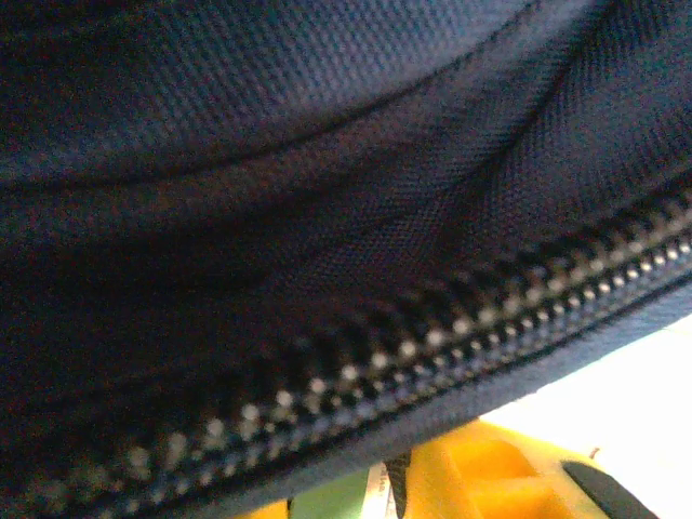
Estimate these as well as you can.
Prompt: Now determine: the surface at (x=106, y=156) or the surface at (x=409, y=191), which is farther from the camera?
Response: Between the surface at (x=106, y=156) and the surface at (x=409, y=191), the object deeper in the scene is the surface at (x=409, y=191).

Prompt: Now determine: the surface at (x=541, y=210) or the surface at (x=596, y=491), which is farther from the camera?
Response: Between the surface at (x=541, y=210) and the surface at (x=596, y=491), the object deeper in the scene is the surface at (x=541, y=210).

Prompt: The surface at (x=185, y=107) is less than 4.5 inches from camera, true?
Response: Yes

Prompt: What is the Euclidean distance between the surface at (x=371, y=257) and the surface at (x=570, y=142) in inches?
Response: The actual distance between the surface at (x=371, y=257) and the surface at (x=570, y=142) is close to 1.7 inches.

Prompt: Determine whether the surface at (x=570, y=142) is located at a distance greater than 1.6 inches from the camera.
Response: Yes

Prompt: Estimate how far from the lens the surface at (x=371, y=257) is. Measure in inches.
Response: The z-distance from the camera to the surface at (x=371, y=257) is 3.3 inches.

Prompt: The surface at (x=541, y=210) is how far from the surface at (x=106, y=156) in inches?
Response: The segment joining the surface at (x=106, y=156) and the surface at (x=541, y=210) has a length of 2.9 inches.

